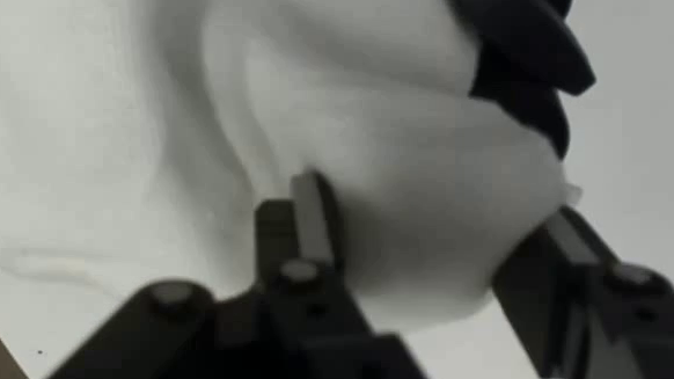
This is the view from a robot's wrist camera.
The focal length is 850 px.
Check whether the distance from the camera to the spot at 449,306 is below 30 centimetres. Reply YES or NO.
YES.
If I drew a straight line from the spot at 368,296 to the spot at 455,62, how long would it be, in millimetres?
Around 51 millimetres, point to point.
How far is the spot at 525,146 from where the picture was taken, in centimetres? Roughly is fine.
15 centimetres.
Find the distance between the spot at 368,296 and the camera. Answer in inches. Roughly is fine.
It's 6 inches away.
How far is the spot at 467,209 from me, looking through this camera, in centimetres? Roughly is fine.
About 15 centimetres.
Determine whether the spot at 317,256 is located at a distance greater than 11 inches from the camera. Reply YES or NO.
NO.
